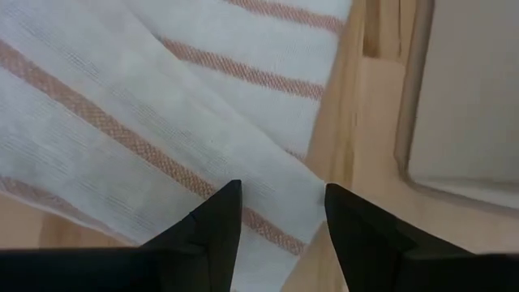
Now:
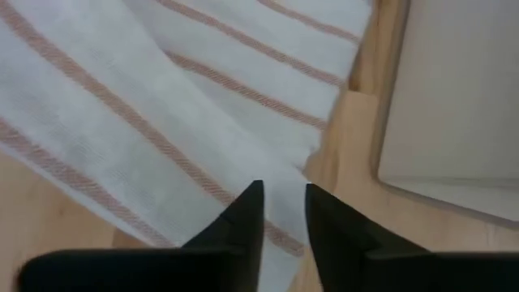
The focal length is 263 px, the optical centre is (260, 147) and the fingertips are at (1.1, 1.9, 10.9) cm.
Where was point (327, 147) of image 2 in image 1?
[337, 135]
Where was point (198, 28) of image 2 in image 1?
out of view
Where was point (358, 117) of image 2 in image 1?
[377, 92]
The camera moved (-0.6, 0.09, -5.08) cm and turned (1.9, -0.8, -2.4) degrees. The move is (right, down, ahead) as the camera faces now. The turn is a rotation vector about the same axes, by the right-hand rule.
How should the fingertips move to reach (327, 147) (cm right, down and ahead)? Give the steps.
Same point in image 1: (337, 135)
Lens distortion: small
With the camera's turn undone = (337, 135) rotated by (-1.9, 0.8, 2.4) degrees = (341, 147)
Shift in x = 341 - 327 = 14 px
Pixels from centre = 341 - 260 = 81 px
Depth = (focal length * move right - pixels from centre * move ahead) / shift = (263 * (-0.6) - 81 * (-5.08)) / 14 = (-157.8 - (-411.48)) / 14 = 253.68 / 14 = 18.1 cm
Right of the camera = (x - centre x) * depth / focal length = (327 - 260) * 18.1 / 263 = 4.6 cm
Down from the camera = (y - centre y) * depth / focal length = (147 - 147) * 18.1 / 263 = 0.0 cm
From the fingertips = (right, down, depth) - fingertips = (4.6, 0.0, 18.1) - (1.1, 1.9, 10.9) = (3.5, -1.9, 7.2) cm
Between the fingers? no
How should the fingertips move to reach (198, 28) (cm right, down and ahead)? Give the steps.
Same point in image 1: out of view, so can't triangulate
Estimated depth ~ 16.5 cm
Right of the camera = (x - centre x) * depth / focal length = (198 - 260) * 16.5 / 263 = -3.9 cm
Down from the camera = (y - centre y) * depth / focal length = (28 - 147) * 16.5 / 263 = -7.5 cm
From the fingertips = (right, down, depth) - fingertips = (-3.9, -7.5, 16.5) - (1.1, 1.9, 10.9) = (-5.0, -9.4, 5.6) cm
Between the fingers? no
